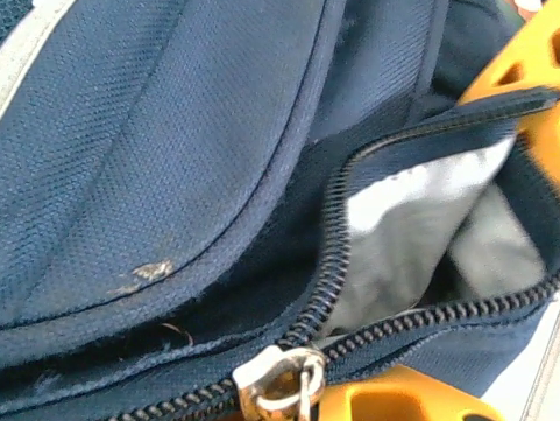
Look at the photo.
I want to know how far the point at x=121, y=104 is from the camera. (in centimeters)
8.1cm
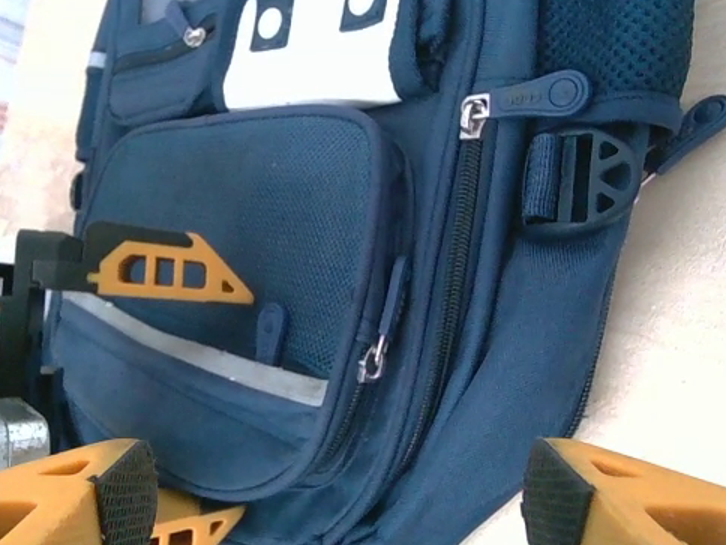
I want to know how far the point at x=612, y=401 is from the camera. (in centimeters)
19.8cm
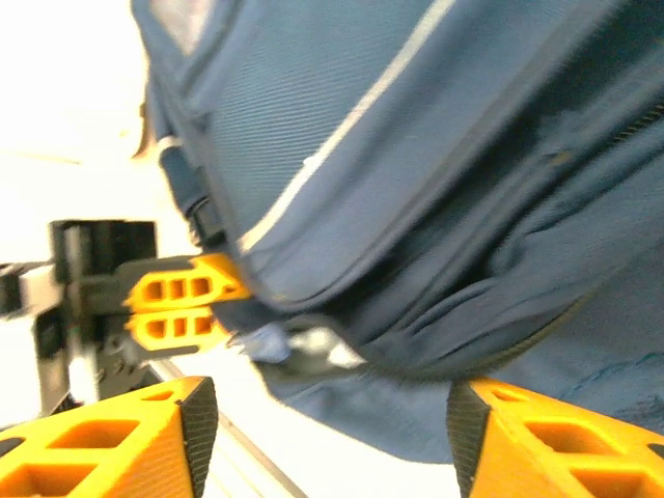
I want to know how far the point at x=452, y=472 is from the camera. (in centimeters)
21.6cm
